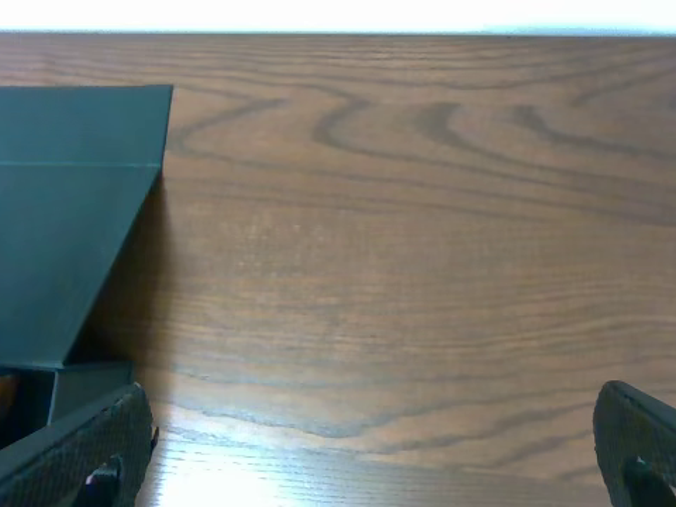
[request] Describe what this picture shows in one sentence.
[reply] A brown wood-grain surface with an open dark green box at the left edge, and dark gripper fingers at the two lower corners.
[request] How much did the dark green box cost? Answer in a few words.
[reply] Can't tell from the photo.
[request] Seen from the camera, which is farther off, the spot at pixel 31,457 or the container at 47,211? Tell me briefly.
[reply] That's the container at 47,211.
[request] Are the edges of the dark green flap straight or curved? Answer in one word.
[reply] Straight
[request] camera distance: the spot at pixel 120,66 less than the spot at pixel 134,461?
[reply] No
